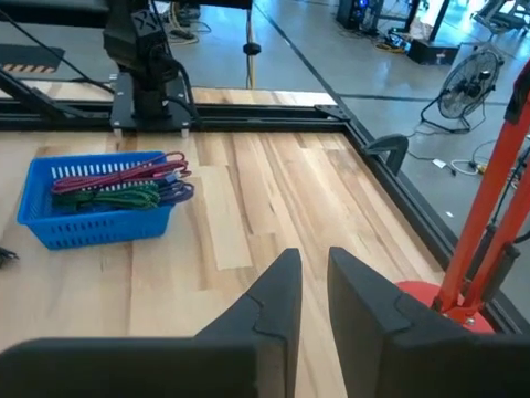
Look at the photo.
Straight-line range from the fingertips to the blue basket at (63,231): 35.9 cm.
